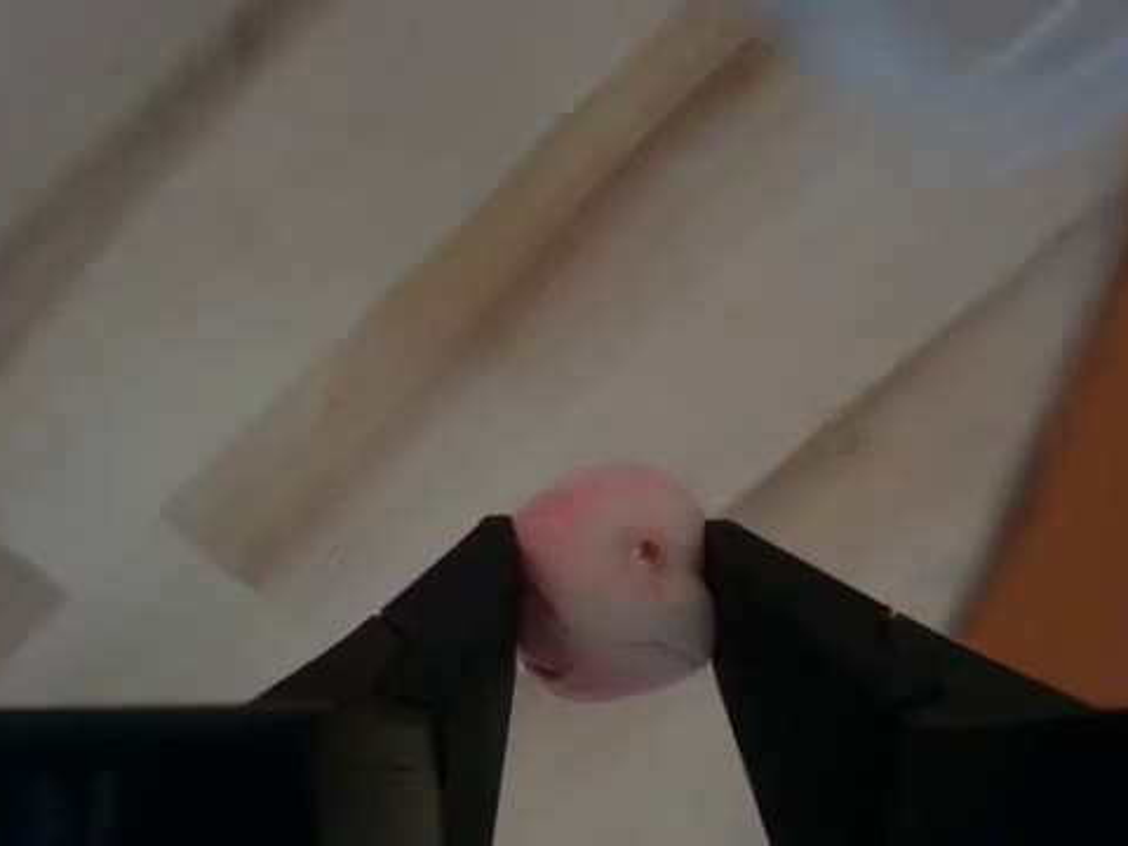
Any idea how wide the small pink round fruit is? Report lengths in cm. roughly 2.1 cm
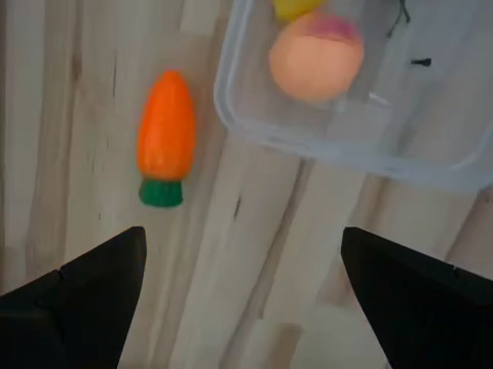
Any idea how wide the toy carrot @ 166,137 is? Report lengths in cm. roughly 3.7 cm
